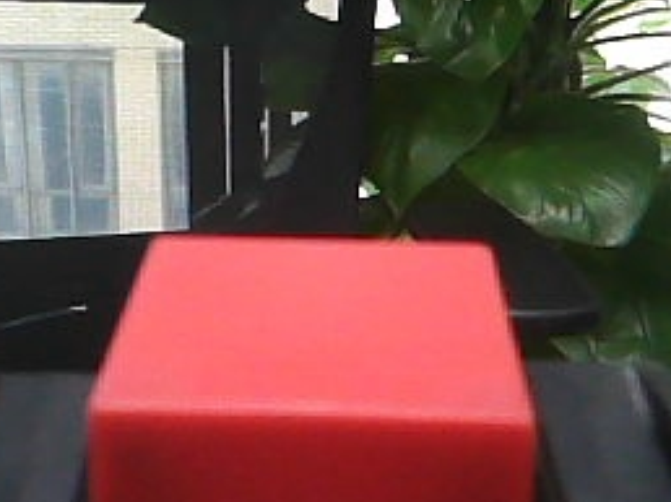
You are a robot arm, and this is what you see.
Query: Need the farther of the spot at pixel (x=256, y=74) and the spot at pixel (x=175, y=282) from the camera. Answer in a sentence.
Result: The spot at pixel (x=256, y=74) is the farther one.
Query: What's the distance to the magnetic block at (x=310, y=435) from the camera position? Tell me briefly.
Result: Roughly 8.6 cm from the viewpoint.
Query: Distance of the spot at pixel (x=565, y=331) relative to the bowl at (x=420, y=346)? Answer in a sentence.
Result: I can't answer that: there isn't a bowl in the photo.
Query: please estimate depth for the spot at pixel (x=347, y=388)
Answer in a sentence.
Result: It's 8.8 cm away.
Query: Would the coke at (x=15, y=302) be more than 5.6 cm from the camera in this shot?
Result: I don't see any coke in this image.
